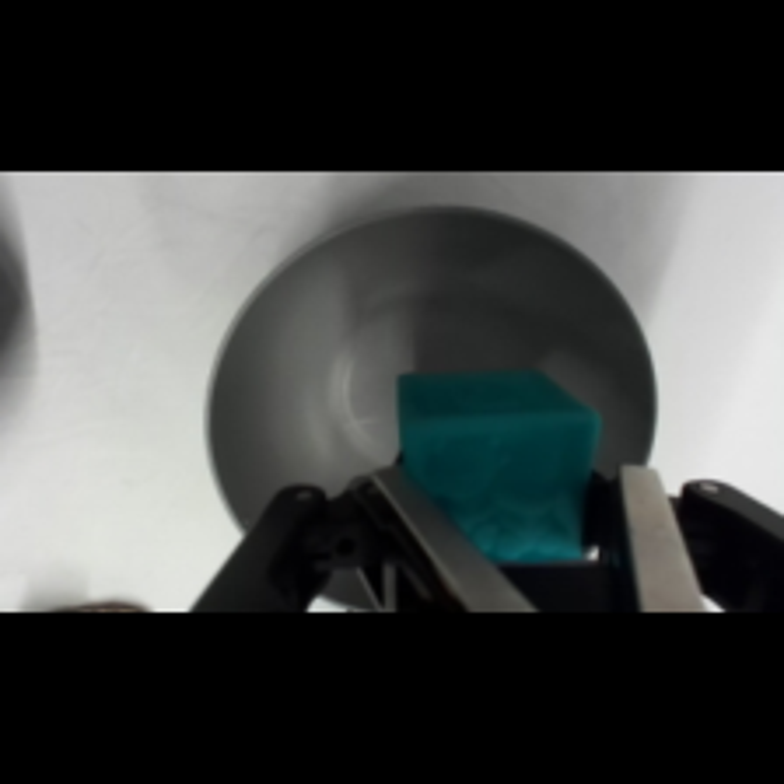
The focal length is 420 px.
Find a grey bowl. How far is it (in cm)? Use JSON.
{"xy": [302, 386], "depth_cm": 21.1}
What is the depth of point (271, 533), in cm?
9.4
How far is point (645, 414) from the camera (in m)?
0.16
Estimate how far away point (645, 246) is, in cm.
20.4
